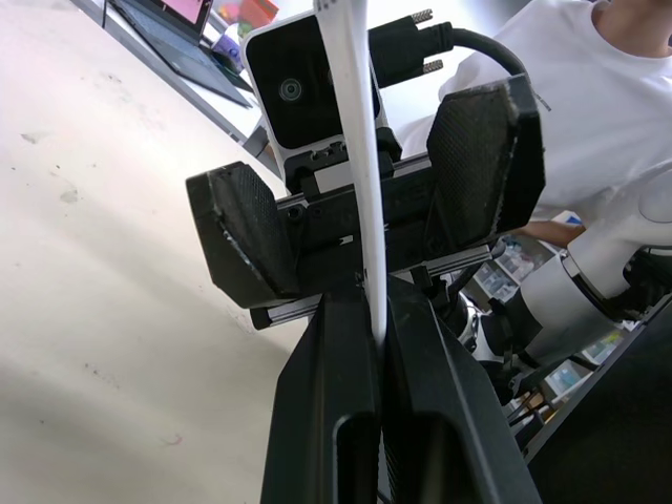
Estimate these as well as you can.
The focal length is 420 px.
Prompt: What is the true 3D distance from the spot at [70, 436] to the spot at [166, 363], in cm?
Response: Around 5.8 cm

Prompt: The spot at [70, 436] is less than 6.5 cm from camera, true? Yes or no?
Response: No

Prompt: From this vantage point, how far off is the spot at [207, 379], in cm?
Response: Around 21.7 cm

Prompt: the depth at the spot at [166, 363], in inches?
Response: Around 8.1 in

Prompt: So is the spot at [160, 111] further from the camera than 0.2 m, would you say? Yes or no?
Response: Yes

